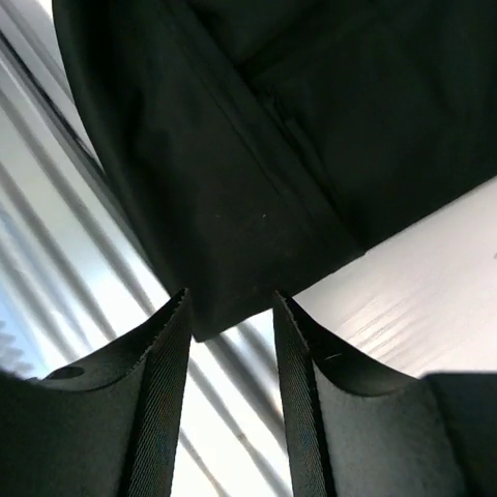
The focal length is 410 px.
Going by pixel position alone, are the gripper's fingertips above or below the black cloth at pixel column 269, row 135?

below

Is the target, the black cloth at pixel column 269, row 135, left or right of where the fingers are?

right

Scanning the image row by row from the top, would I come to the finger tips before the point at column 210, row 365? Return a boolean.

true

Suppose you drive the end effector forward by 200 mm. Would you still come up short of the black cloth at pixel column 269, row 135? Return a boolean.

false

